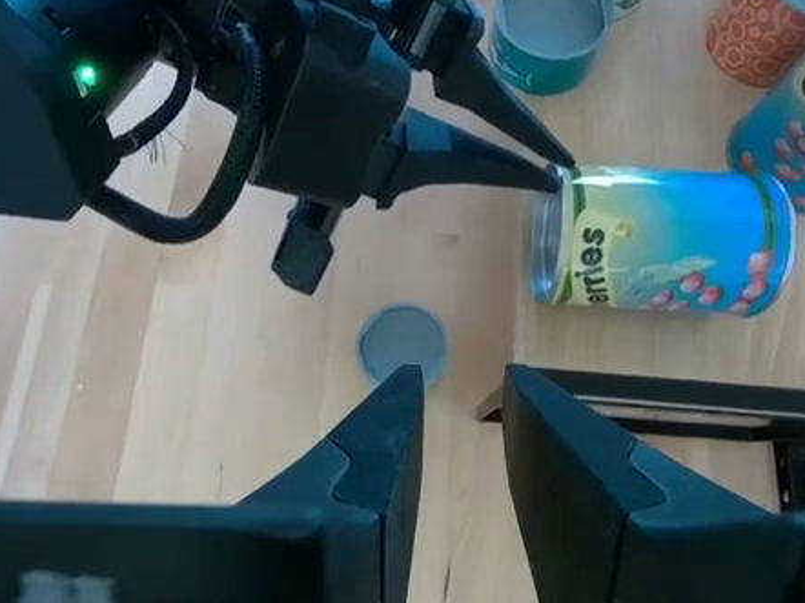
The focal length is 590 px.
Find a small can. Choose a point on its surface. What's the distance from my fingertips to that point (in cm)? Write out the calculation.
Where the fingertips would meet: pixel (458, 389), depth ≈ 11.0 cm
Small can: pixel (651, 241), depth ≈ 25.1 cm
Forward = object depth − fingertip depth = 25.1 − 11.0 = 14.1 cm
Right of the fingertips ≈ 9.5 cm
Down from the fingertips ≈ -3.8 cm
Distance = √(forward² + right² + down²) = √(14.1² + 9.5² + (-3.8)²) = 17.4 cm
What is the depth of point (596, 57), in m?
0.332
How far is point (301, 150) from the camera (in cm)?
17.8
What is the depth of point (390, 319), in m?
0.428
